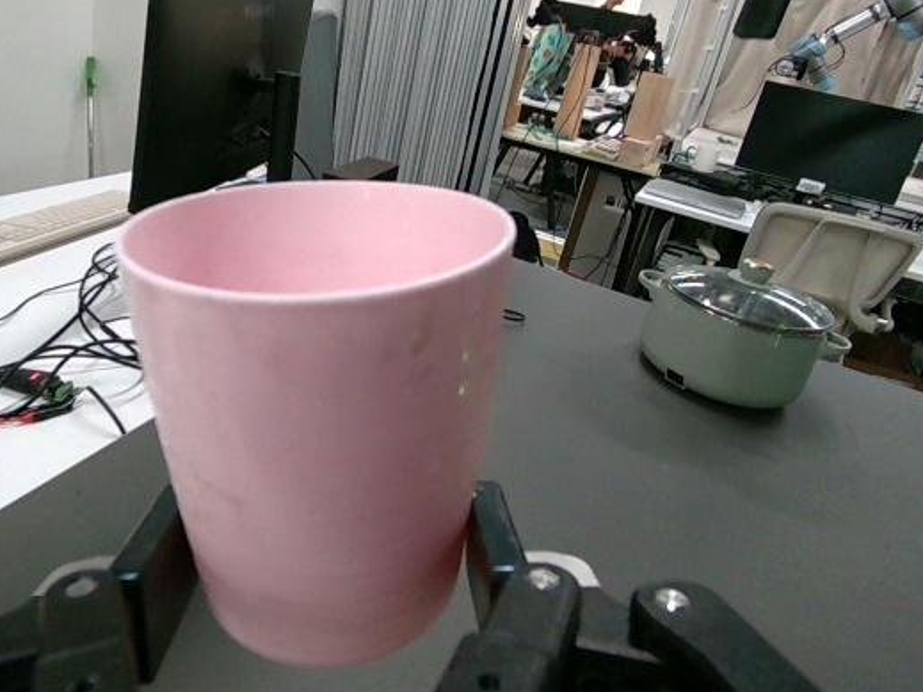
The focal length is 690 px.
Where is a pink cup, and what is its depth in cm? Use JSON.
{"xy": [319, 321], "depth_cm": 9.2}
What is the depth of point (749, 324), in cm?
92.8
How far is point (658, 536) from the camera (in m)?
0.71
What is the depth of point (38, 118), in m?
2.43
